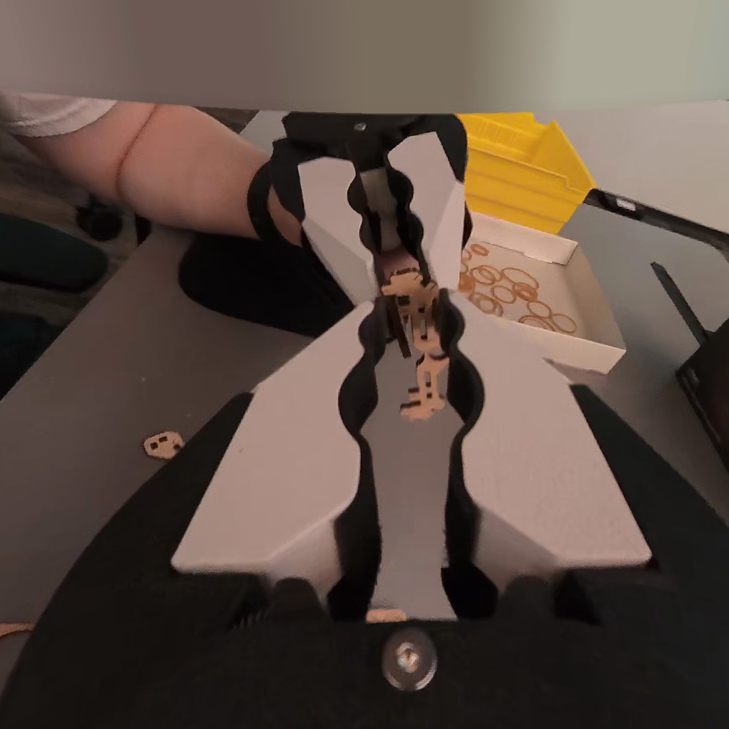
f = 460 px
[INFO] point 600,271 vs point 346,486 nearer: Point 346,486
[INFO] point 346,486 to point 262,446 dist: 18 millimeters
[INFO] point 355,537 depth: 75 millimeters
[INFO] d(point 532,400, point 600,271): 553 millimeters
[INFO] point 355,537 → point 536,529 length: 28 millimeters
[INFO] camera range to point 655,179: 2669 millimeters
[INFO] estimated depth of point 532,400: 89 millimeters
